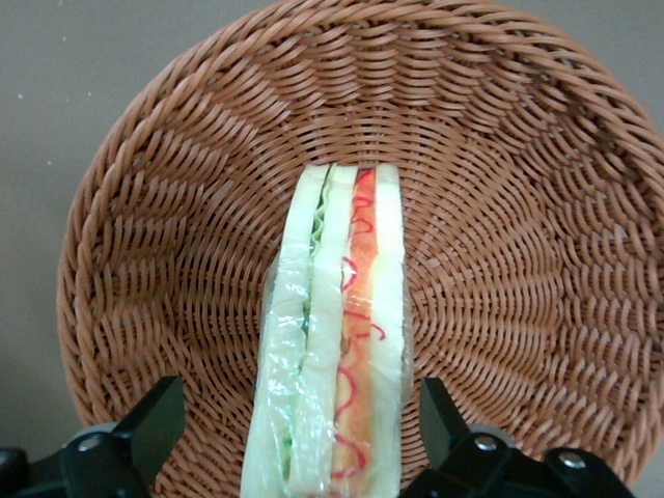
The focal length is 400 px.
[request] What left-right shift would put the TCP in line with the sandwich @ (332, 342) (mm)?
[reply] 11 to the right
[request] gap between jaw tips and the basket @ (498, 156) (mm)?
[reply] 153
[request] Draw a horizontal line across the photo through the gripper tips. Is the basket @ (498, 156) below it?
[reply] no
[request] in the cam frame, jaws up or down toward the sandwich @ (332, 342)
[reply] up
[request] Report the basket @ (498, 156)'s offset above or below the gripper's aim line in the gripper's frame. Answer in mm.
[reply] 95 up
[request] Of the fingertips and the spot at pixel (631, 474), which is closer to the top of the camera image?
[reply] the fingertips
